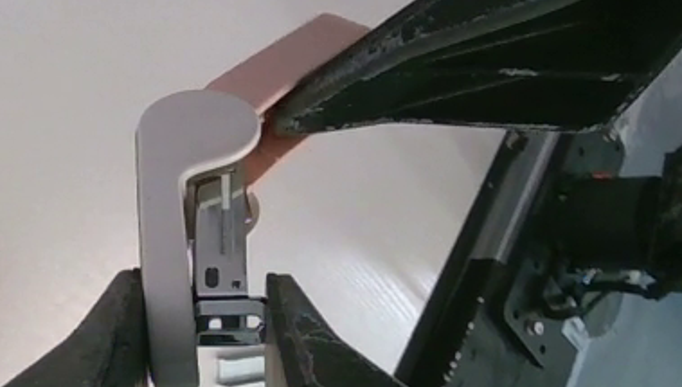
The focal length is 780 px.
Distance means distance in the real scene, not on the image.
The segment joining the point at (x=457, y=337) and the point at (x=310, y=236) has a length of 13.7 cm.
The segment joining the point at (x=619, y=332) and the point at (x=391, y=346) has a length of 26.6 cm.
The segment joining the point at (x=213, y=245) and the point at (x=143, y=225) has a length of 1.4 cm.
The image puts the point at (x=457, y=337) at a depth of 48.7 cm.
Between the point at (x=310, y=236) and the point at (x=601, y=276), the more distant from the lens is the point at (x=601, y=276).
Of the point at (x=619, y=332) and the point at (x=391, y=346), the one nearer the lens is the point at (x=391, y=346).
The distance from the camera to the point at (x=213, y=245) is 14.3 cm.
